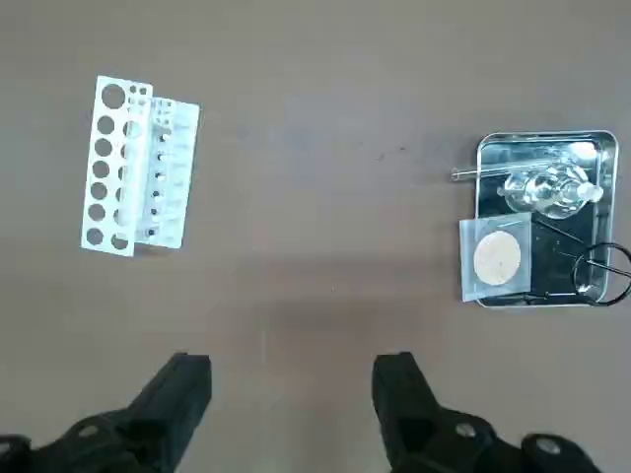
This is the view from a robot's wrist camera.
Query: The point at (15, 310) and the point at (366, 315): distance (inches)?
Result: 22.3 in
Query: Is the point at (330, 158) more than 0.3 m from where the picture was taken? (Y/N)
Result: Y
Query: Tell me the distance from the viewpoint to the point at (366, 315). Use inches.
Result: 23.8 in
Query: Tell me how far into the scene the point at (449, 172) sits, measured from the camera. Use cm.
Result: 57.2 cm
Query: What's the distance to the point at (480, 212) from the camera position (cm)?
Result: 57.8 cm
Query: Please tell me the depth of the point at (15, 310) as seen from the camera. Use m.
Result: 0.611 m
